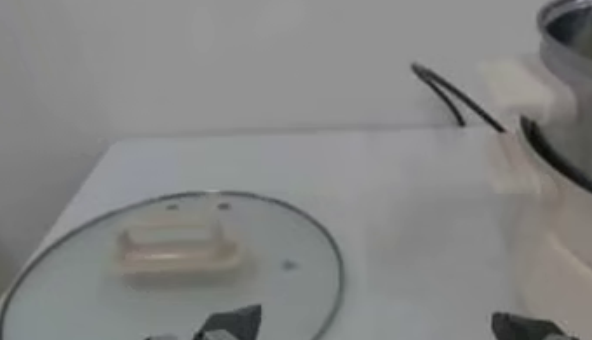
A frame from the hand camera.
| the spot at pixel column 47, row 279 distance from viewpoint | 20.5 inches |
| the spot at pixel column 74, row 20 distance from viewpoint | 27.9 inches |
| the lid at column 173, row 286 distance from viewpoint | 19.7 inches |
